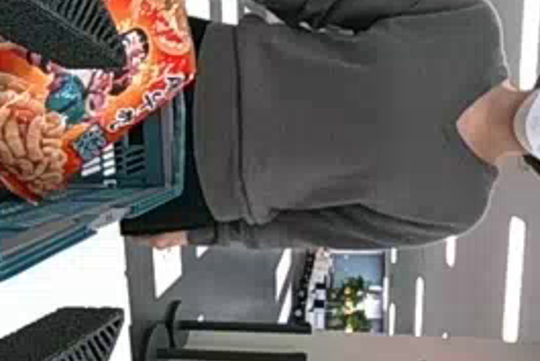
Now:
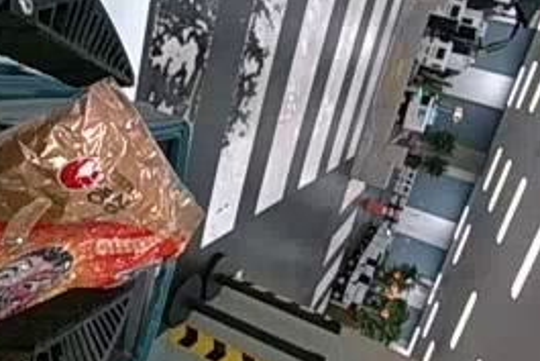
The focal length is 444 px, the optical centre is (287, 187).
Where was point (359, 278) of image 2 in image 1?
[314, 304]
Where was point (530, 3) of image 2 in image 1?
hidden
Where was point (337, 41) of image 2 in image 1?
hidden
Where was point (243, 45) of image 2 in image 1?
hidden
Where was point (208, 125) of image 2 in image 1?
hidden
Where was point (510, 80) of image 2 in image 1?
hidden
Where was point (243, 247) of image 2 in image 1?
[196, 290]
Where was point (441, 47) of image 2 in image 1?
hidden
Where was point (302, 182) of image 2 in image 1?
hidden
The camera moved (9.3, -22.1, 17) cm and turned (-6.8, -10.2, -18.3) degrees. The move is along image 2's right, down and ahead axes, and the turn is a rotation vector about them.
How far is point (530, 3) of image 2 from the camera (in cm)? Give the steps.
In image 1: hidden, so can't triangulate
Depth ≈ 523.9 cm
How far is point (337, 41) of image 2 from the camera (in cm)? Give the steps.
In image 1: hidden, so can't triangulate
Depth ≈ 367.8 cm
